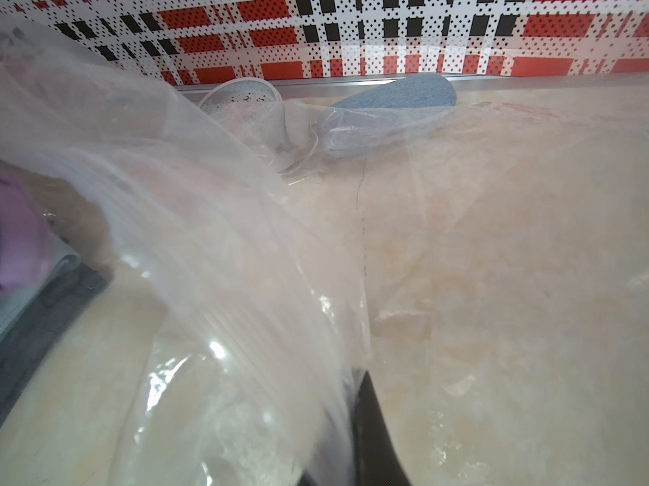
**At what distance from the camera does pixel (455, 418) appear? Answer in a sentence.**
Its depth is about 19.8 centimeters.

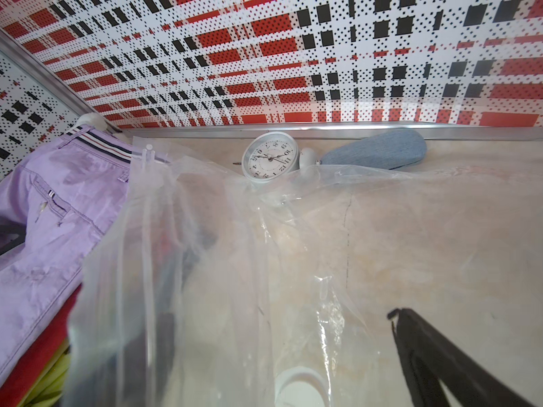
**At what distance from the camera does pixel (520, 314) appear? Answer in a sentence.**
Its depth is about 23.3 centimeters.

